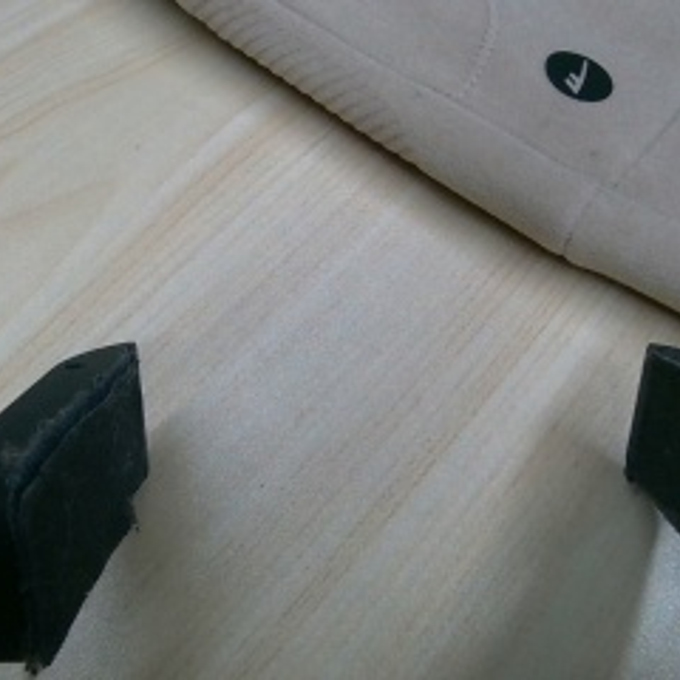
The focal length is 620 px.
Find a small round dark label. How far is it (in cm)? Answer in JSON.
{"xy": [579, 77], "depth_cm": 13.0}
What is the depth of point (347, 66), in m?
0.133
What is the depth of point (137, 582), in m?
0.096
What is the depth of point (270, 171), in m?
0.135
